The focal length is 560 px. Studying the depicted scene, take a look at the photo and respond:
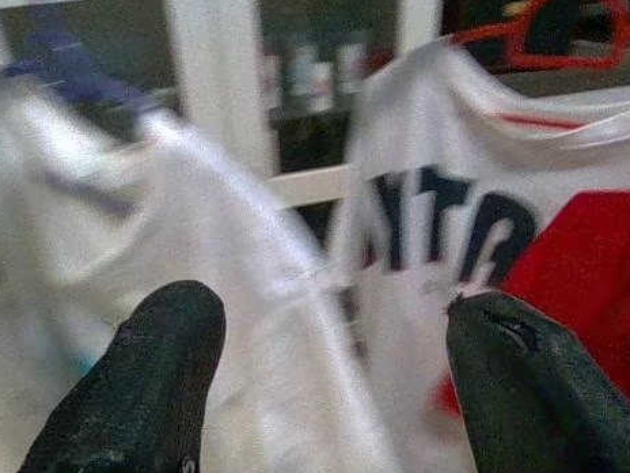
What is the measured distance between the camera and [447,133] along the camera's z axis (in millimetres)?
528

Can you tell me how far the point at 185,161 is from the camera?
338mm

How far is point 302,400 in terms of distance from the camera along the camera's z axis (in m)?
0.345

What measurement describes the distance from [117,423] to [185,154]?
28.9 cm

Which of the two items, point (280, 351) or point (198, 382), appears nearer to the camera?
point (198, 382)

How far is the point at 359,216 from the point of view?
1.961ft

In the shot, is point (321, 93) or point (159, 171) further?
point (321, 93)

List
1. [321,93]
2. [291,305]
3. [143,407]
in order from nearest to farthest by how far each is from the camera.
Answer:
[143,407]
[291,305]
[321,93]

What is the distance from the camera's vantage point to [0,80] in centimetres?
29.1

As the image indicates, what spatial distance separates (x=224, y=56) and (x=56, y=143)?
1.801 feet

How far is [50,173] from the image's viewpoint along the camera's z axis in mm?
323

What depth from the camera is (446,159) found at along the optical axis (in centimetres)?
53.7

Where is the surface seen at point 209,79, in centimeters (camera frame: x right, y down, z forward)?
(-16.3, -24.0, 85.4)

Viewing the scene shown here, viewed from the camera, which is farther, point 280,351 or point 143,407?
point 280,351

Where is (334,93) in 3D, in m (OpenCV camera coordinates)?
(0.033, -0.248, 0.977)

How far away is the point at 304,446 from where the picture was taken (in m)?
0.351

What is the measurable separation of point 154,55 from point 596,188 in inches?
25.01

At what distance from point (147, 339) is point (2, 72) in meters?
0.283

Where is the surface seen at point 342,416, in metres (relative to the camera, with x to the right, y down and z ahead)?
(0.017, 0.112, 0.336)

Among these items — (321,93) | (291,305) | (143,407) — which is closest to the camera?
(143,407)

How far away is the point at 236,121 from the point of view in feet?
2.944

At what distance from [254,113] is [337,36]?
0.188 m
